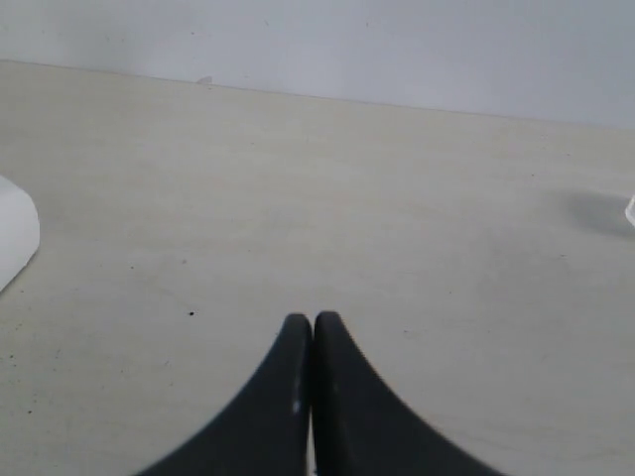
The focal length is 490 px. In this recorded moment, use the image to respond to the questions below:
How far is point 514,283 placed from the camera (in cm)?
39.9

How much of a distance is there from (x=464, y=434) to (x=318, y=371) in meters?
0.234

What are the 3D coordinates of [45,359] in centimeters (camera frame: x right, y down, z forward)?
(-17.0, 8.9, 30.9)

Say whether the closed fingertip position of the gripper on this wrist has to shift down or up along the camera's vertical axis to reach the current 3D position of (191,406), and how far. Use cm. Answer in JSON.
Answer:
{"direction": "down", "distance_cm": 8.0}

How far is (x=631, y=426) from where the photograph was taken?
30.2 centimetres

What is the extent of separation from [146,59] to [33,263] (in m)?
0.387

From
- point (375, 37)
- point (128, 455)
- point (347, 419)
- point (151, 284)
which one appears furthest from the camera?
point (375, 37)

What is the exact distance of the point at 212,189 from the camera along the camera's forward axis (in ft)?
1.555

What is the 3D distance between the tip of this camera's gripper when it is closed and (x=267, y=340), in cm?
22.2

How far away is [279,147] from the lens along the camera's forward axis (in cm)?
55.3

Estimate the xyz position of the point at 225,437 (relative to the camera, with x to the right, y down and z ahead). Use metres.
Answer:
(-0.012, 0.030, 0.068)

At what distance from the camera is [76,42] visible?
67.0 centimetres

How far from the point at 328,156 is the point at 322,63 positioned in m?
0.166

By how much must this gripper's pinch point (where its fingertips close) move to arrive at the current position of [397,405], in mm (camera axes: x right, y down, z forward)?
(13, -2, -42)

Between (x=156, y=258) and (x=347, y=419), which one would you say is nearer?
(x=347, y=419)

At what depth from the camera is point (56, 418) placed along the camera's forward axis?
27.8 centimetres

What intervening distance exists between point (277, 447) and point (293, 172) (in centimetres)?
45.4

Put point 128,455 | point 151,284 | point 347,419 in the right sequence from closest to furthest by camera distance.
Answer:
point 347,419
point 128,455
point 151,284

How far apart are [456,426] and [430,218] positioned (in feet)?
0.694

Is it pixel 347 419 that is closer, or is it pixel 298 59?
pixel 347 419

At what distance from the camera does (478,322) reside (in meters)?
0.361

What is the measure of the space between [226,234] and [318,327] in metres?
0.322

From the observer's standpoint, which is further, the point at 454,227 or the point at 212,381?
the point at 454,227

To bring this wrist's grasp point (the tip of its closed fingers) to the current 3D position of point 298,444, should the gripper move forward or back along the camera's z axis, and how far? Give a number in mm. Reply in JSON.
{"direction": "back", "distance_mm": 53}

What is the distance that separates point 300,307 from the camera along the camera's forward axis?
0.359m

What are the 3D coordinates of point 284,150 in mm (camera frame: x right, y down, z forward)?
(-36, -75, 549)

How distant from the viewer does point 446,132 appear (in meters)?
0.617
